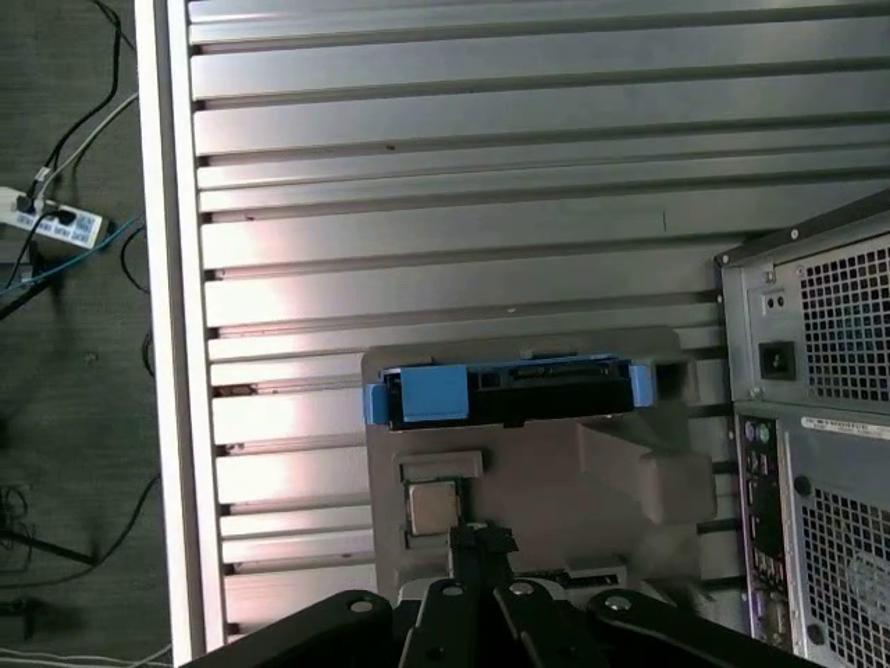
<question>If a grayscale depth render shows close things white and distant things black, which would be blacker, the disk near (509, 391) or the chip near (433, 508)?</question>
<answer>the chip</answer>
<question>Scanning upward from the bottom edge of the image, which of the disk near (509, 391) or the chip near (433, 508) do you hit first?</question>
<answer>the chip</answer>
